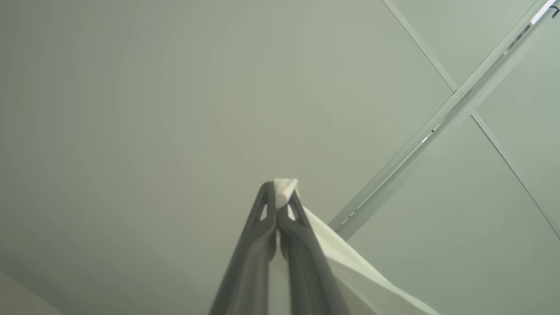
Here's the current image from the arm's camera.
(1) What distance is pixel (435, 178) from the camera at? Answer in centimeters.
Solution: 66.9 cm.
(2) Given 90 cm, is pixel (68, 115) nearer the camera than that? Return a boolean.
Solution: True
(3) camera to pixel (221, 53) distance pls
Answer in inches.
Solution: 22.4 in.
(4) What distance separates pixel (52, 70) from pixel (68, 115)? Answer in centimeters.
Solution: 10.8 cm.
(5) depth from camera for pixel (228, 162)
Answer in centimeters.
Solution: 60.0 cm.
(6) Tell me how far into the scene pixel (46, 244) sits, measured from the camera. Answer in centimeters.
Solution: 57.0 cm.
